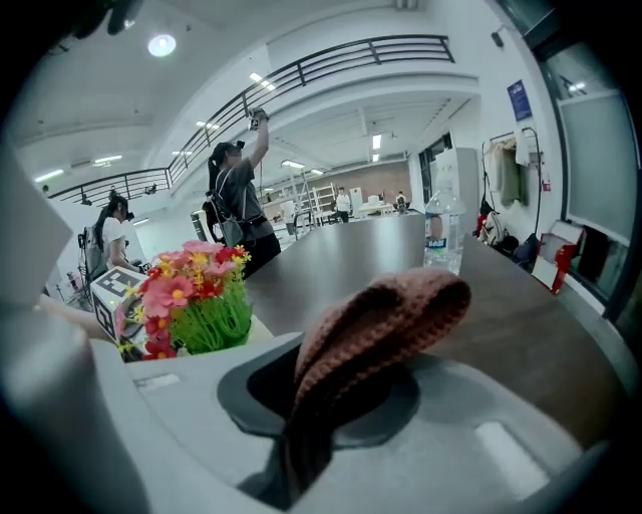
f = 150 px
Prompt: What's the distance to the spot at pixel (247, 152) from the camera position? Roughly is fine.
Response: Approx. 2.54 m.

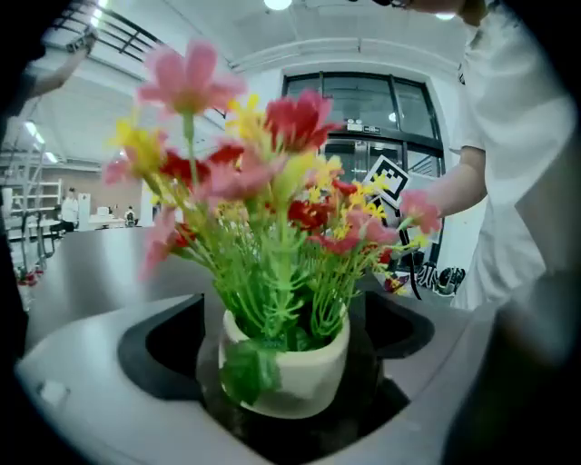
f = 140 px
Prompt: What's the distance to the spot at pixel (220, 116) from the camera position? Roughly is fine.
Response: Approx. 2.17 m.

